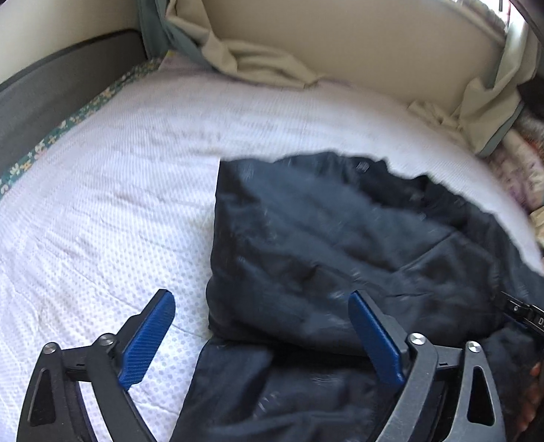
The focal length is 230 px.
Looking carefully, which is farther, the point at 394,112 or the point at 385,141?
the point at 394,112

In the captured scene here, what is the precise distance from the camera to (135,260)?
0.666ft

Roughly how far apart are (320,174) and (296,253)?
138 mm

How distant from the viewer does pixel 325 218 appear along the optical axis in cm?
19.9

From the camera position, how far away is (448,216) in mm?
270

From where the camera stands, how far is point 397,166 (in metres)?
0.374

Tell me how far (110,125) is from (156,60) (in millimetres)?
515

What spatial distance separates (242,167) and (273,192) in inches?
1.59

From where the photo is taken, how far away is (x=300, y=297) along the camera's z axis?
15.4 centimetres

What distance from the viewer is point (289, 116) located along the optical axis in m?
0.435

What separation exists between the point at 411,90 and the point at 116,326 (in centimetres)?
99.8

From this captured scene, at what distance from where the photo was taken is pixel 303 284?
16.0cm

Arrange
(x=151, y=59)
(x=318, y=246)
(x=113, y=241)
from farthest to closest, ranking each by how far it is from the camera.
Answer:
(x=151, y=59)
(x=113, y=241)
(x=318, y=246)

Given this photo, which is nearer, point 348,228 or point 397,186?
point 348,228

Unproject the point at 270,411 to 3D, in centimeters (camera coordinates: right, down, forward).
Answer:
(0.1, 12.2, 11.0)

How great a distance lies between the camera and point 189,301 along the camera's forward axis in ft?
0.606

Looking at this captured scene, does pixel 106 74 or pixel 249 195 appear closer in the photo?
pixel 249 195

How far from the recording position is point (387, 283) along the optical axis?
180 millimetres

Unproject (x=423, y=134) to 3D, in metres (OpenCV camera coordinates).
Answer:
(0.436, -0.250, 0.517)

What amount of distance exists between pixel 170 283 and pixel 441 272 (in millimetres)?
275

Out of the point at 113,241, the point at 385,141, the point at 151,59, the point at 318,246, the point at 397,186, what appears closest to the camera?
the point at 318,246

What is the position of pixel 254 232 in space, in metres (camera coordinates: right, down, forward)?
(-0.013, 0.008, 0.174)

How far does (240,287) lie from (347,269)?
0.300 ft
